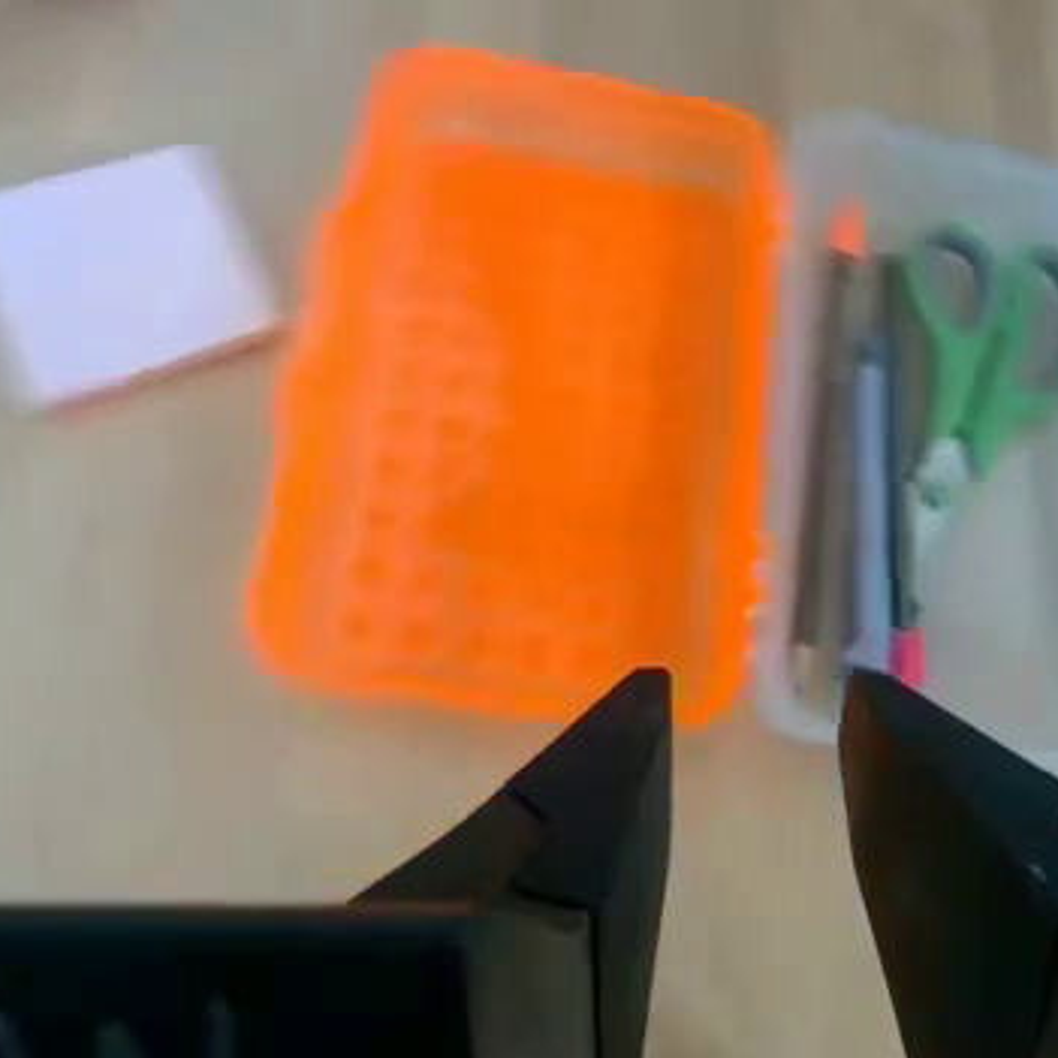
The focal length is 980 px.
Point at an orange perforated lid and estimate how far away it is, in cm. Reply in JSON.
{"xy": [522, 411], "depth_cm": 31.4}
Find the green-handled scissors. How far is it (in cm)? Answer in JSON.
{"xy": [1005, 318], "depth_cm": 35.5}
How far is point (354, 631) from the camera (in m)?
0.281
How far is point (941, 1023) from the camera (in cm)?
7.6
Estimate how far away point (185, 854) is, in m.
0.259
